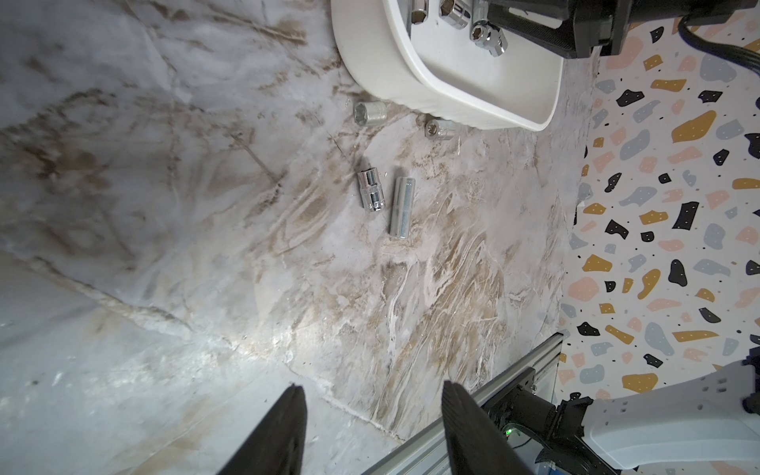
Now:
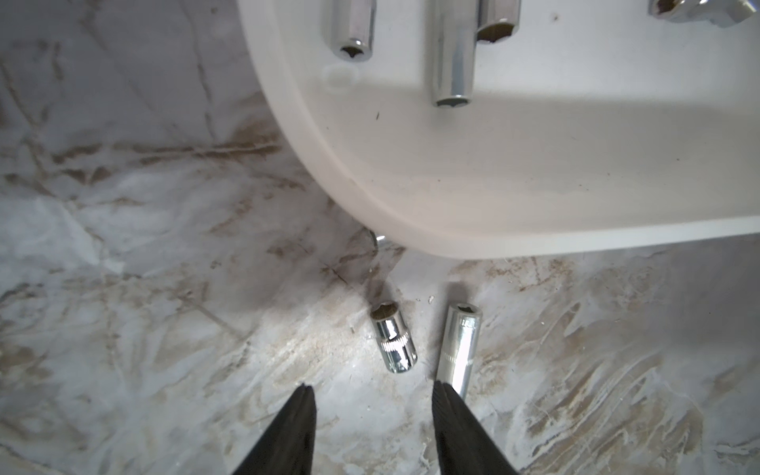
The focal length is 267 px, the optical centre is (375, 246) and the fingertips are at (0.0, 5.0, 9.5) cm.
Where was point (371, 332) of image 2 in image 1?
[355, 190]
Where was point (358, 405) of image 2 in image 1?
[346, 246]
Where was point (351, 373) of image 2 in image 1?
[342, 220]
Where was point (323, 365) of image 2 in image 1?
[326, 212]
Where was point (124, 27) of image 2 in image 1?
out of view
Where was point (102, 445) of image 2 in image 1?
[151, 266]
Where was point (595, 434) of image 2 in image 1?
[463, 282]
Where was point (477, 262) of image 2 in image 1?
[407, 154]
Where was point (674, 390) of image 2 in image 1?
[491, 256]
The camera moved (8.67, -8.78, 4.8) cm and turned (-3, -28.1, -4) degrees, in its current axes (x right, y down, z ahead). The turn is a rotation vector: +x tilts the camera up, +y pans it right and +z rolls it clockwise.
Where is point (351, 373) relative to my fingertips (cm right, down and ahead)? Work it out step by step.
Match in image 1: (342, 220)
Lens distortion: small
Without the rotation = (342, 220) rotated by (3, 28.1, 4) degrees = (481, 206)
Parallax in y = 206 - 373 = -167 px
Pixels from centre = 206 - 246 = -40 px
Depth = (focal length * move down - pixels from centre * move ahead) / parallax = (267 * (-8.78) - (-40) * 4.8) / (-167) = (-2344.26 - (-192)) / (-167) = -2152.26 / (-167) = 12.9 cm
Right of the camera ≈ -1.2 cm
Down from the camera ≈ 5.7 cm
Offset = (right, down, depth) - fingertips = (-1.2, 5.7, 12.9) - (0.0, 5.0, 9.5) = (-1.2, 0.7, 3.4) cm
Between the fingers? no
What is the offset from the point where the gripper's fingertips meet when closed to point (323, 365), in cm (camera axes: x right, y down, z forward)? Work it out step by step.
Match in image 1: (326, 212)
Lens distortion: small
Without the rotation = (326, 212) rotated by (3, 28.1, 4) degrees = (464, 197)
Parallax in y = 197 - 365 = -168 px
Pixels from centre = 197 - 246 = -49 px
Depth = (focal length * move down - pixels from centre * move ahead) / parallax = (267 * (-8.78) - (-49) * 4.8) / (-168) = (-2344.26 - (-235.2)) / (-168) = -2109.06 / (-168) = 12.6 cm
Right of the camera ≈ -2.4 cm
Down from the camera ≈ 5.2 cm
Offset = (right, down, depth) - fingertips = (-2.4, 5.2, 12.6) - (0.0, 5.0, 9.5) = (-2.4, 0.2, 3.1) cm
Between the fingers? no
